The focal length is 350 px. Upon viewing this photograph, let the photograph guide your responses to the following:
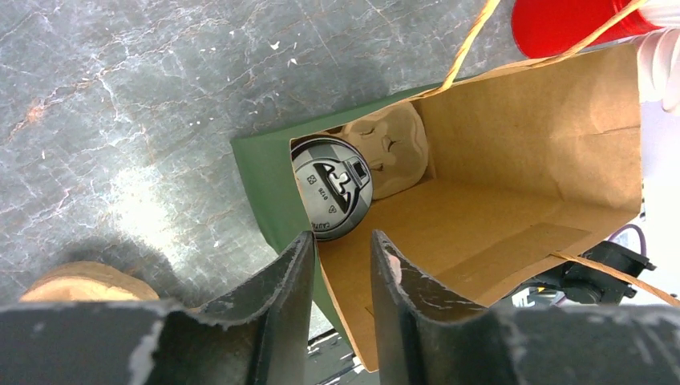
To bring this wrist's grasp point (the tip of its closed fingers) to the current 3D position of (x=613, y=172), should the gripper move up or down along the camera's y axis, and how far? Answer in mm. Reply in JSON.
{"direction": "up", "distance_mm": 33}

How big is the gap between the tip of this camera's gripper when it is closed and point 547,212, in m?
0.20

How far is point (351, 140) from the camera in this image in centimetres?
42.2

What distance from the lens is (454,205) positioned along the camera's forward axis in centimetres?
33.3

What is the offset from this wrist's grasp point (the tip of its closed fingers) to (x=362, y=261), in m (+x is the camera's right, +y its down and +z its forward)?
(0.015, 0.034, 0.116)

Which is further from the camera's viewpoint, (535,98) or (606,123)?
(535,98)

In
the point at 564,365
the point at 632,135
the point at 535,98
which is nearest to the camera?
the point at 564,365

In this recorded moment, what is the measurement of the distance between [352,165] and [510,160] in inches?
5.52

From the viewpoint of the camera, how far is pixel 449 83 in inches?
5.69

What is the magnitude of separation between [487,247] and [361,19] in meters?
0.31

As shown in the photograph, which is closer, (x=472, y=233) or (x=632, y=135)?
(x=632, y=135)

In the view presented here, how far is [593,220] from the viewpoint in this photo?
23.4cm

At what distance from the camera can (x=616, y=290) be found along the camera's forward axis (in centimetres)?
43.9

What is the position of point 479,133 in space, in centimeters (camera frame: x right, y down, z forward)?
(12.7, -5.7, 32.7)

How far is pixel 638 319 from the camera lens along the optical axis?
32 millimetres

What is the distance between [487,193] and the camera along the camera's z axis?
331 millimetres

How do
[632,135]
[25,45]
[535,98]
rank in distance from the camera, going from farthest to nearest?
[25,45] → [535,98] → [632,135]

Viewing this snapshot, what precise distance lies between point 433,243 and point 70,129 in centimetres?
34.3

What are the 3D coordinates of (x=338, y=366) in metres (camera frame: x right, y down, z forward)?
(-0.009, 0.232, 0.461)

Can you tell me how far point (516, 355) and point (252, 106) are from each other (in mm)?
384

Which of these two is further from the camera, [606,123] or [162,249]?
[162,249]

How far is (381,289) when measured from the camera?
9.1cm

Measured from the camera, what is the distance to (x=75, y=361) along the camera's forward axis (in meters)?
0.03

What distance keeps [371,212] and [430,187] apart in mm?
78

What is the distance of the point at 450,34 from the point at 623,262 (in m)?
0.38

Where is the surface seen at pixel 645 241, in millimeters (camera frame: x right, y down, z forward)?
(618, 100, 708)

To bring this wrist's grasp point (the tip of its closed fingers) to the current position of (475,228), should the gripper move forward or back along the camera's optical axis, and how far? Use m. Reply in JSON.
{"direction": "forward", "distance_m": 0.127}
